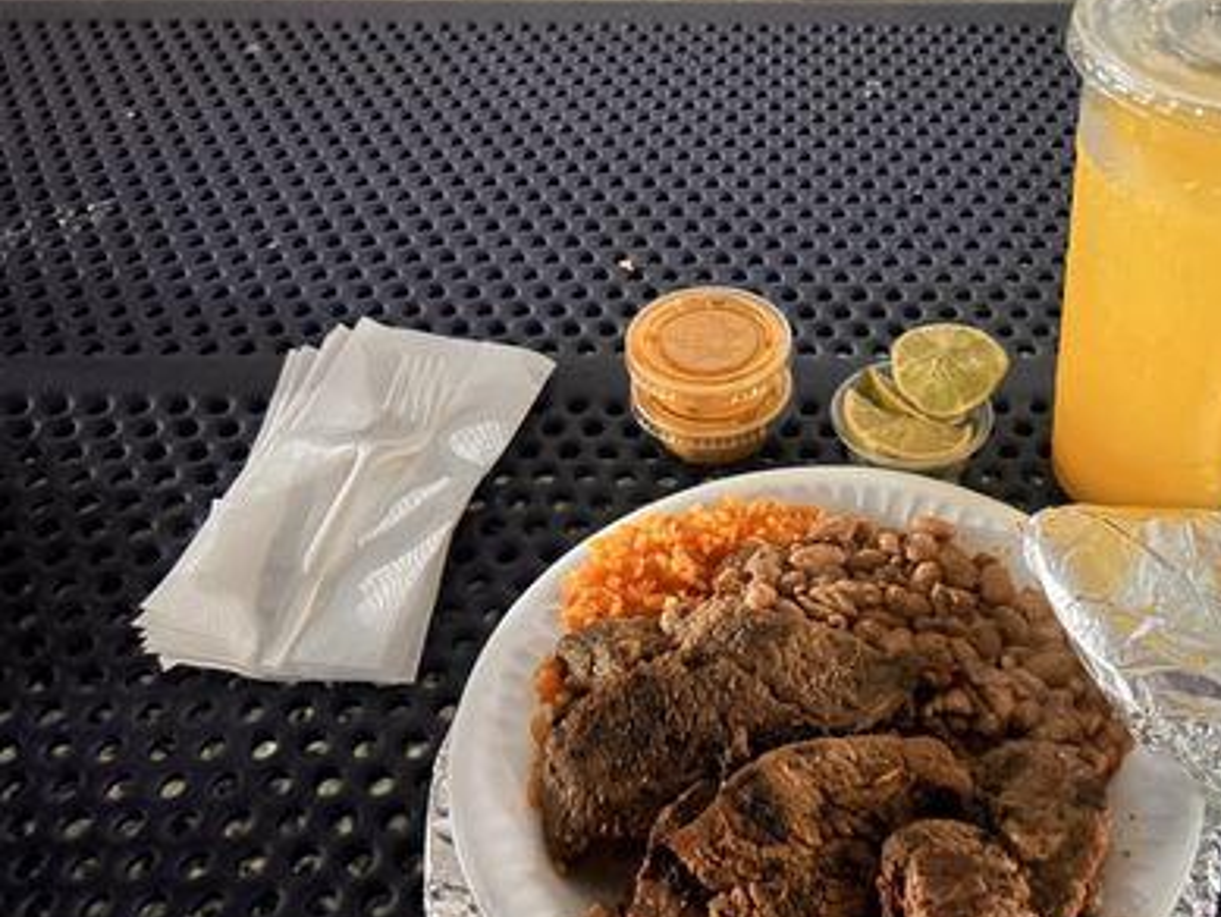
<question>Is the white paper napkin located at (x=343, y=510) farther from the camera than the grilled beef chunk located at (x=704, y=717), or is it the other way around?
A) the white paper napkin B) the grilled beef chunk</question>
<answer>A)</answer>
